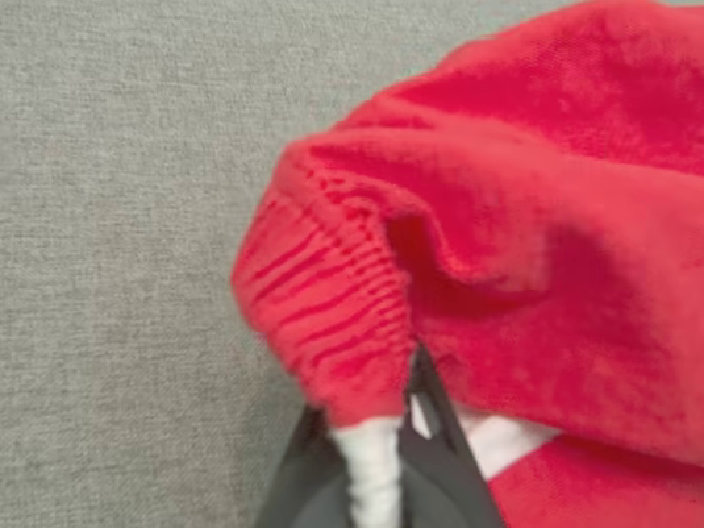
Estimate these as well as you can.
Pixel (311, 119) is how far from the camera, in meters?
0.209

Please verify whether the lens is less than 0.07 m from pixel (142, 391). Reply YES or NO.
NO

